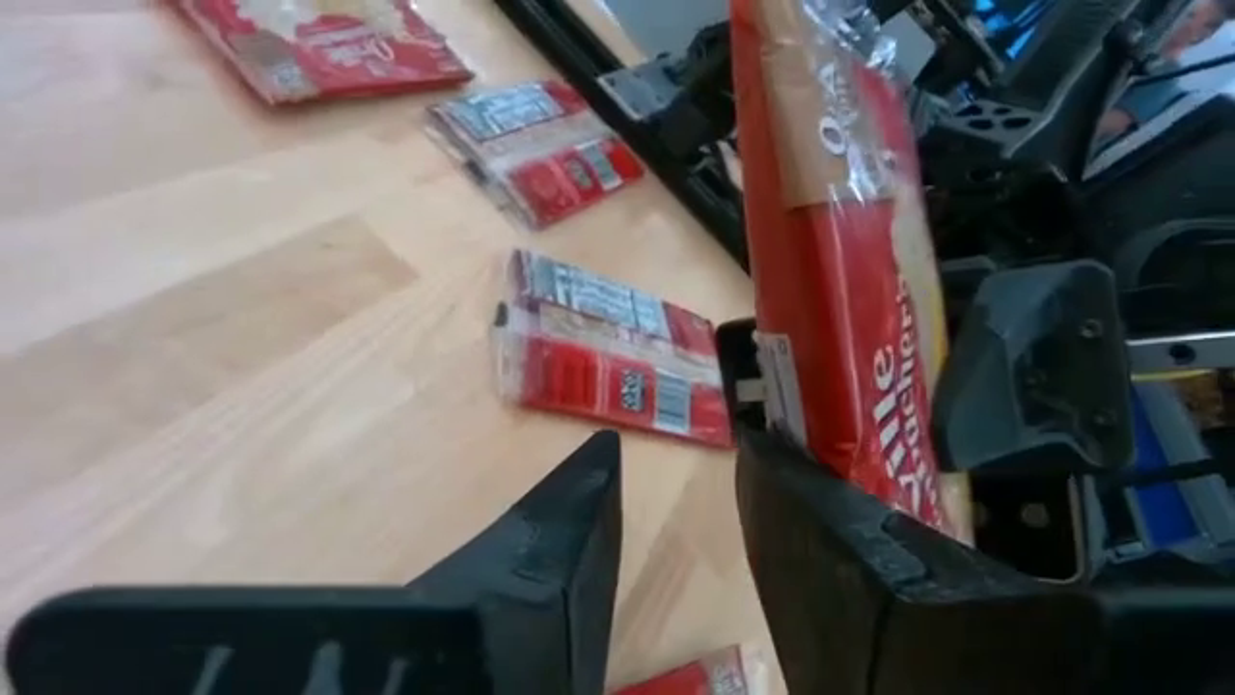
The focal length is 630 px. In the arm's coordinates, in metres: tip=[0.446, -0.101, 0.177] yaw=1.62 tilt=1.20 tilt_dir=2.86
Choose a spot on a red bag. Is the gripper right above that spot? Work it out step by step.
Red bag: at (838, 234)
Going straight down, the gripper lands at: (329, 680)
Gap right in the image ≈ 0.000 m
Gap up in the image ≈ 0.023 m
Image right, in the arm's axes = (cos(yaw), sin(yaw)) = (cos(1.62), sin(1.62)) = (-0.049, 0.999)
Image up, in the arm's axes = (-sin(yaw), cos(yaw)) = (-0.999, -0.049)
Move = gap right × image right + gap up × image up = 0.000 × (-0.049, 0.999) + 0.023 × (-0.999, -0.049) = (-0.023, -0.001) m
Goal = tip + move = (0.446, -0.101) + (-0.023, -0.001) = (0.423, -0.102) m
Length of the move = √((-0.023)² + (-0.001)²) = 0.023 m
Lined up (within 0.02 m)? 0.023 ≥ 0.02, so no
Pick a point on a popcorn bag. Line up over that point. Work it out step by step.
Popcorn bag: at (315, 49)
Going straight down, the gripper lands at: (329, 680)
Gap right in the image ≈ -0.111 m
Gap up in the image ≈ 0.301 m
Image right, in the arm's axes = (cos(yaw), sin(yaw)) = (cos(1.62), sin(1.62)) = (-0.049, 0.999)
Image up, in the arm's axes = (-sin(yaw), cos(yaw)) = (-0.999, -0.049)
Move = gap right × image right + gap up × image up = -0.111 × (-0.049, 0.999) + 0.301 × (-0.999, -0.049) = (-0.295, -0.126) m
Goal = tip + move = (0.446, -0.101) + (-0.295, -0.126) = (0.151, -0.227) m
Length of the move = √((-0.295)² + (-0.126)²) = 0.321 m
Already lined up (within 0.02 m)? 0.321 ≥ 0.02, so no
